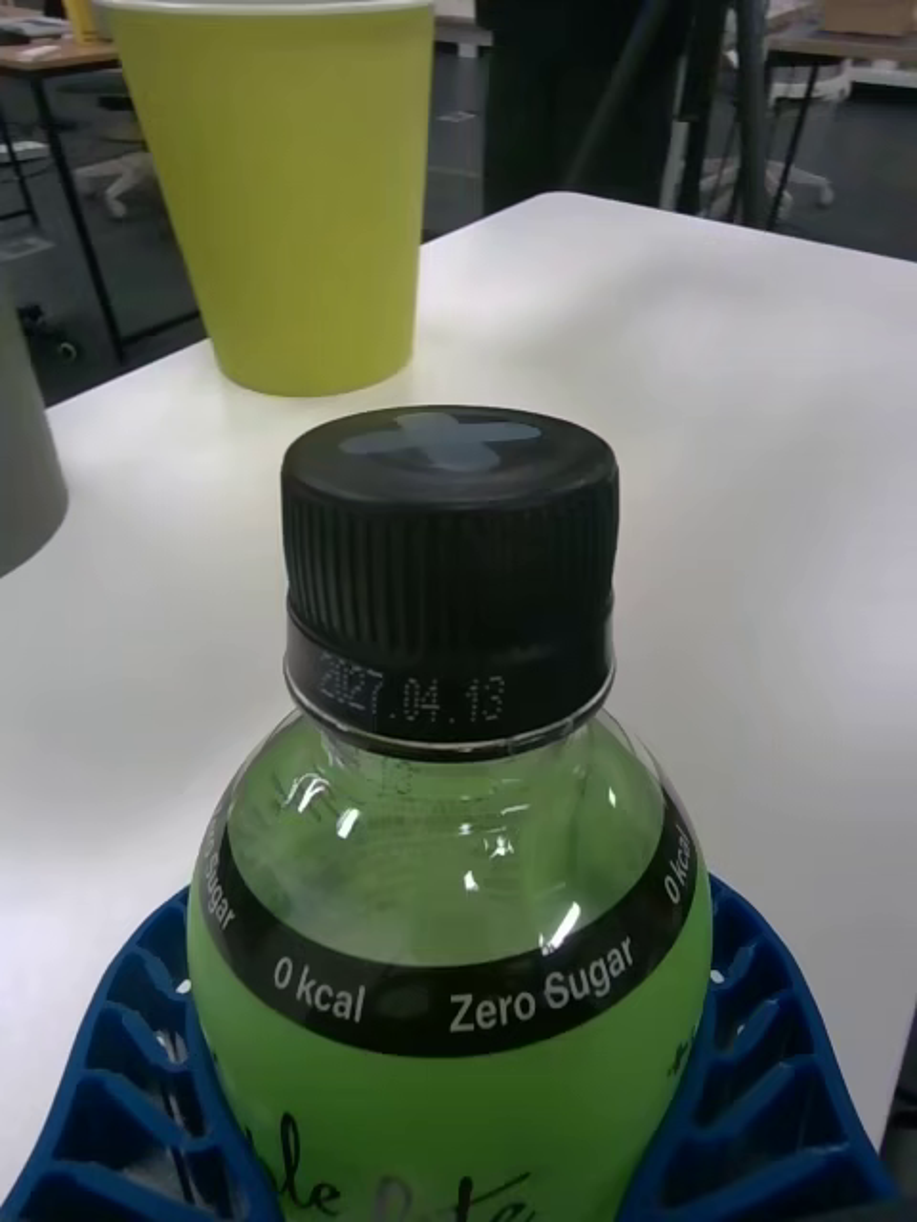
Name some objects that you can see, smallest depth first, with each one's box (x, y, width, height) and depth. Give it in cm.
1. yellow-green cup: [105, 0, 329, 395], 42.5 cm
2. office chair: [69, 71, 88, 149], 316.9 cm

